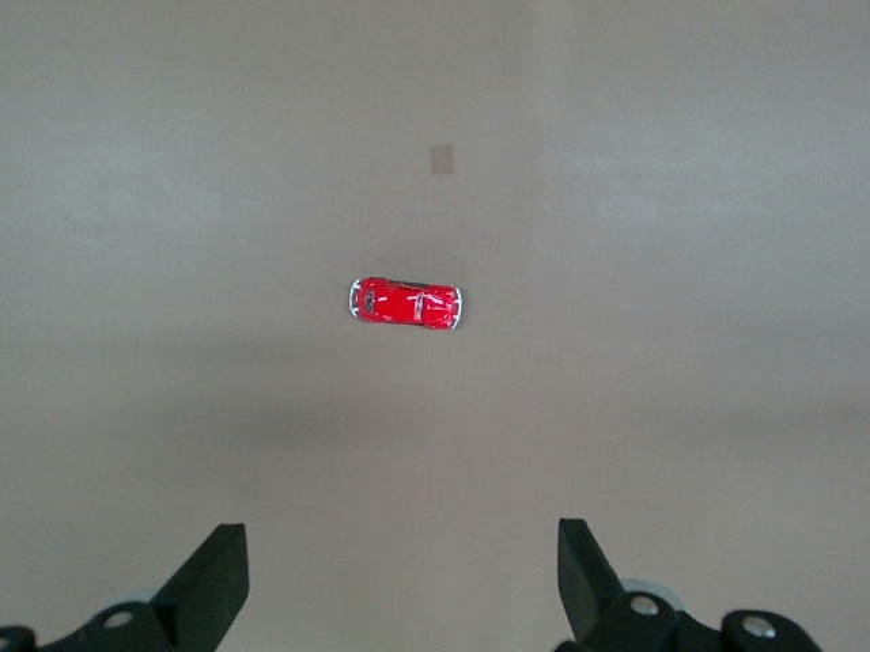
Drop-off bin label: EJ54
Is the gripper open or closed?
Open

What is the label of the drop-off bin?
EJ54

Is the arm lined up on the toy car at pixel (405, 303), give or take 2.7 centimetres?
No.

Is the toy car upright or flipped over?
Upright

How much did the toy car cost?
Can't tell from the photo

